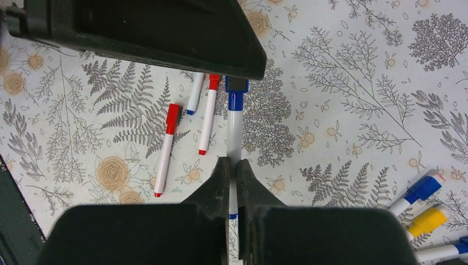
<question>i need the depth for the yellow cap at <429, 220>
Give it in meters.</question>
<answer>0.231 m</answer>
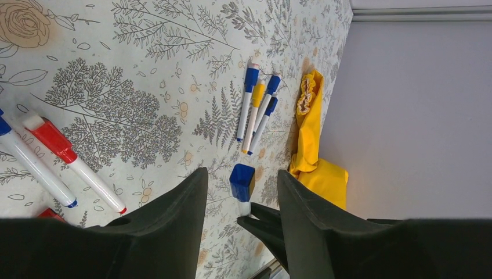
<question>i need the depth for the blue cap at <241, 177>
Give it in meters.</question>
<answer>0.144 m</answer>
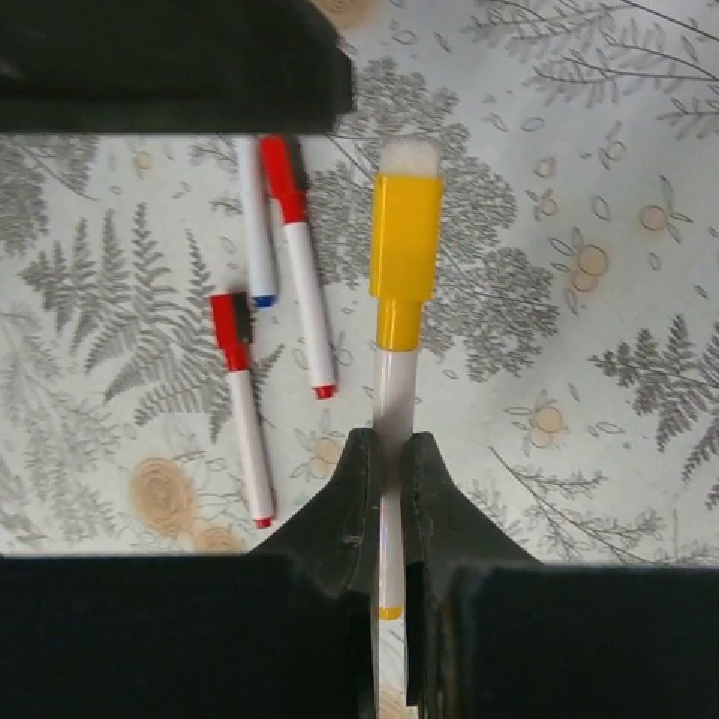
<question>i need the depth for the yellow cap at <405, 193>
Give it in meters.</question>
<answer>0.124 m</answer>
